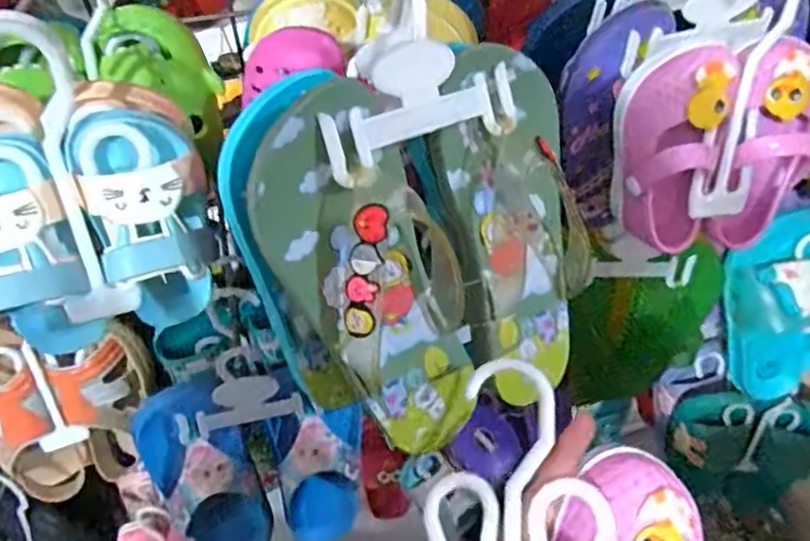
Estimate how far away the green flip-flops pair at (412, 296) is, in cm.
32.0
